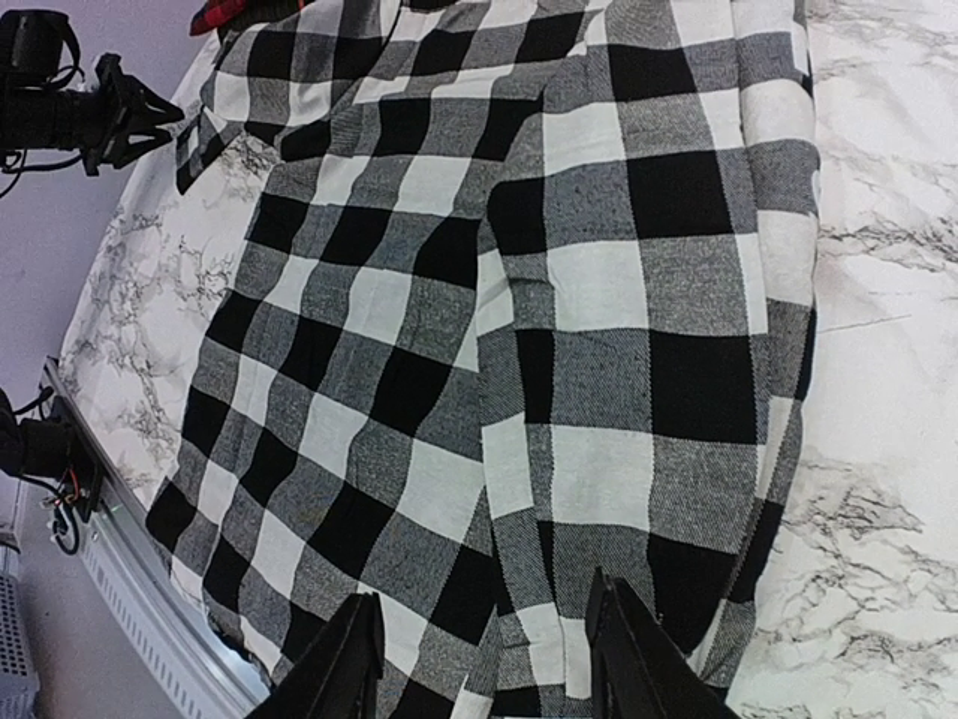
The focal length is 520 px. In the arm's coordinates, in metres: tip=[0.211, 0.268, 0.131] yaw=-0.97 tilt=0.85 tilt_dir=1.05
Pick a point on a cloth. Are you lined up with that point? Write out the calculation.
Cloth: at (506, 355)
Spot straight below the gripper: (592, 559)
Offset right in the picture: about -0.033 m
Offset up in the picture: about 0.086 m
Picture right, in the arm's axes = (cos(yaw), sin(yaw)) = (cos(-0.97), sin(-0.97)) = (0.565, -0.825)
Picture up, in the arm's axes = (-sin(yaw), cos(yaw)) = (0.825, 0.565)
Move = offset right * picture right + offset up * picture up = -0.033 * (0.565, -0.825) + 0.086 * (0.825, 0.565) = (0.052, 0.076) m
Target = tip + move = (0.211, 0.268) + (0.052, 0.076) = (0.263, 0.344) m
Length of the move = sqrt(0.052^2 + 0.076^2) = 0.092 m
Lined up (within 0.02 m)? 0.092 >= 0.02, so no
